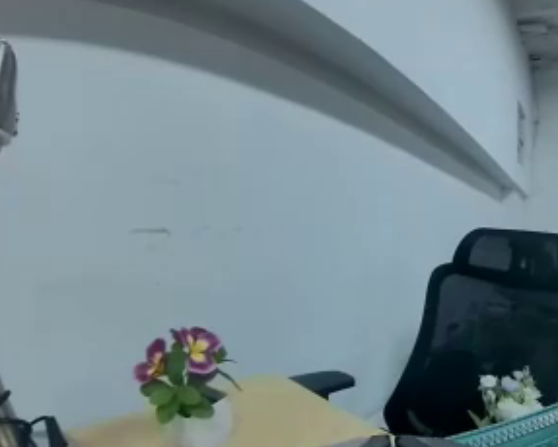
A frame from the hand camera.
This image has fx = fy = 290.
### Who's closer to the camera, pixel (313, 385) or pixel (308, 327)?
pixel (313, 385)

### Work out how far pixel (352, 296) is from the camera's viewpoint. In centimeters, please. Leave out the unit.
95.7

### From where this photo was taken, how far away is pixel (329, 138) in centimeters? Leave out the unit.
89.7

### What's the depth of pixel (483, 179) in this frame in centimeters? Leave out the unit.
177.0

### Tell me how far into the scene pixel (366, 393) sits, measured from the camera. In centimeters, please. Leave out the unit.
100.1

